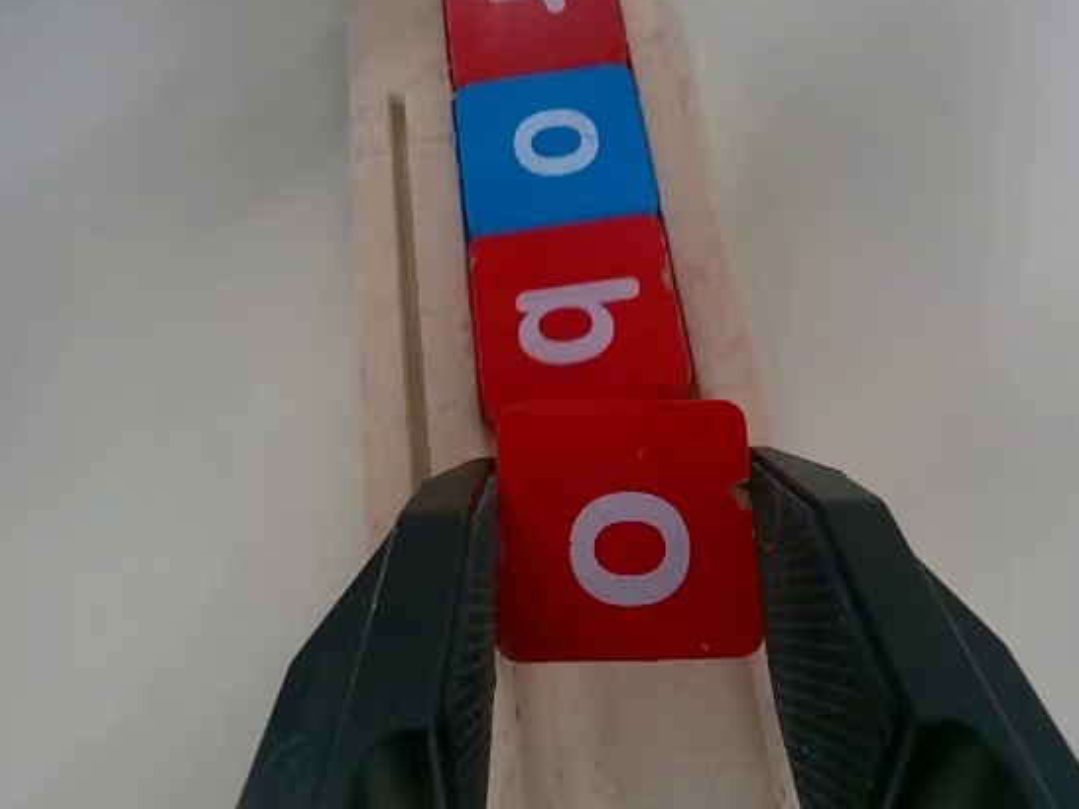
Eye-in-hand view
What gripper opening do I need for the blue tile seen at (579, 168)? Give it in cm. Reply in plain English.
The width across the blue tile seen at (579, 168) works out to 3.0 cm.
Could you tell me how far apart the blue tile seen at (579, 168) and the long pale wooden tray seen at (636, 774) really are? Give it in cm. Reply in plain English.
A string stretched from the blue tile seen at (579, 168) to the long pale wooden tray seen at (636, 774) would measure 9.1 cm.
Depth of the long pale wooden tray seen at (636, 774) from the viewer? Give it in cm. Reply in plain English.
Measured from the camera, the long pale wooden tray seen at (636, 774) is 10.6 cm away.
